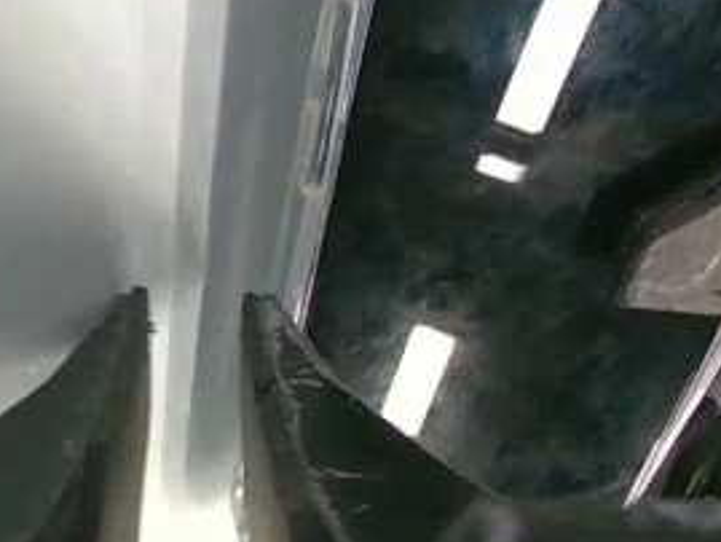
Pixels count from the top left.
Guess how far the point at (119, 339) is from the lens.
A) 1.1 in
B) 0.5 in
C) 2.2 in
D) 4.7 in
D)
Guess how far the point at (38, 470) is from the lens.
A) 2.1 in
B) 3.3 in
B)
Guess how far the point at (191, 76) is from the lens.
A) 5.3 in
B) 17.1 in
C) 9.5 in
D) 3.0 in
A)
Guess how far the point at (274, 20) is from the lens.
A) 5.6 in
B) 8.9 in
A)
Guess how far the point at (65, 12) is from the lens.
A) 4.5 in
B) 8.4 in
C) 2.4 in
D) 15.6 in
A)
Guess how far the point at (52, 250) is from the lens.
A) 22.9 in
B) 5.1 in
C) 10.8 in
B)
